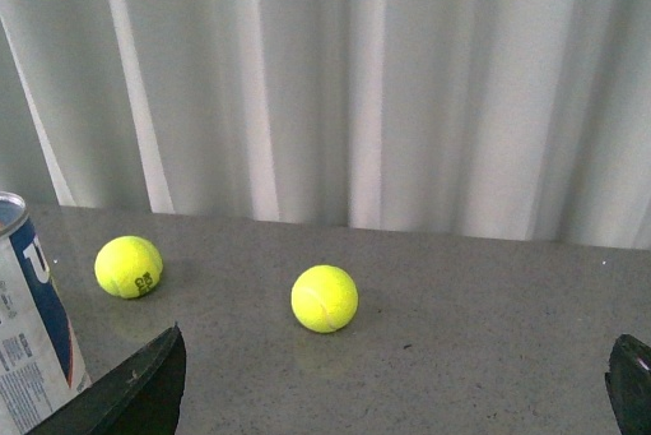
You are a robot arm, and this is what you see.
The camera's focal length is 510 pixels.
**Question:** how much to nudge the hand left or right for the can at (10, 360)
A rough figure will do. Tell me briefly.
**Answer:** Roughly 8 inches left for the can at (10, 360).

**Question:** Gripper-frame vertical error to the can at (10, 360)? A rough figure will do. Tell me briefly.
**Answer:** I'd say 6 inches down.

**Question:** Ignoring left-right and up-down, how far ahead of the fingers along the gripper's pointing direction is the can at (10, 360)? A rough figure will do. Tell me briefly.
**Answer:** Estimated 6 inches.

